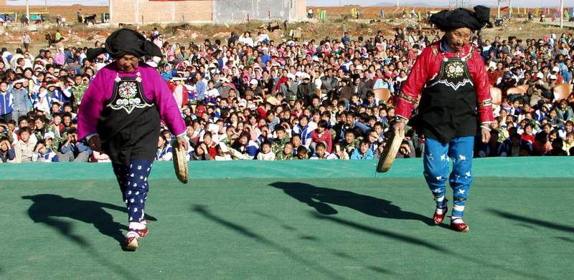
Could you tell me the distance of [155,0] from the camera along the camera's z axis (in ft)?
123

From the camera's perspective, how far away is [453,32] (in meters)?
5.15

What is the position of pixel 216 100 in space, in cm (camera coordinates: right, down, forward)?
(-146, -82, 1489)

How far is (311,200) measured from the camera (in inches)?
247

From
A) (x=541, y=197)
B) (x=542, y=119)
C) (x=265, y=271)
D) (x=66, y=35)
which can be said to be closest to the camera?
(x=265, y=271)

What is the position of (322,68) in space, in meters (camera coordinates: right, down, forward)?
(0.87, -1.77, 17.70)

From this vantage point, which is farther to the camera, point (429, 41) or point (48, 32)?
point (48, 32)

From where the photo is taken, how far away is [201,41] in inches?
1312

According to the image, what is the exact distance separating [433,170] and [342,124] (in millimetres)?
6279

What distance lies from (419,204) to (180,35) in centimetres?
2955

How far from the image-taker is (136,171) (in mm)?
5070

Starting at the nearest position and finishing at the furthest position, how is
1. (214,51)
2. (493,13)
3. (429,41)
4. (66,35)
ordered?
(214,51)
(429,41)
(66,35)
(493,13)

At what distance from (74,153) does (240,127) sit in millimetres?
2568

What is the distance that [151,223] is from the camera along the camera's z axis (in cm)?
555

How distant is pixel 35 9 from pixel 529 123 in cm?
6731

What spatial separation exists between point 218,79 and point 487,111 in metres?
11.8

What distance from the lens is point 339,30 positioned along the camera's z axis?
37125mm

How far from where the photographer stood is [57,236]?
5211mm

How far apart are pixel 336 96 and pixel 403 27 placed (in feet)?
83.6

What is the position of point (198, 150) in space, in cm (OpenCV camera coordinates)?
(-124, 15, 1009)

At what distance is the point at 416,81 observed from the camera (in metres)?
5.31

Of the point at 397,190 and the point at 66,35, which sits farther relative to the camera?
the point at 66,35

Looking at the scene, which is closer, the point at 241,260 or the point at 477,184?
the point at 241,260
